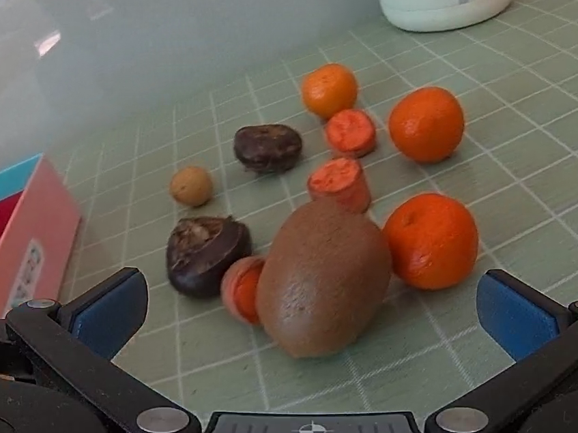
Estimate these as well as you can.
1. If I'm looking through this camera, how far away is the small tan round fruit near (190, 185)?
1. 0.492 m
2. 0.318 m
2
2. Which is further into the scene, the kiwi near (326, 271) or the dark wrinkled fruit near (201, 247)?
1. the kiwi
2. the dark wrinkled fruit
2
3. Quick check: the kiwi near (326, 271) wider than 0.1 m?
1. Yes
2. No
2
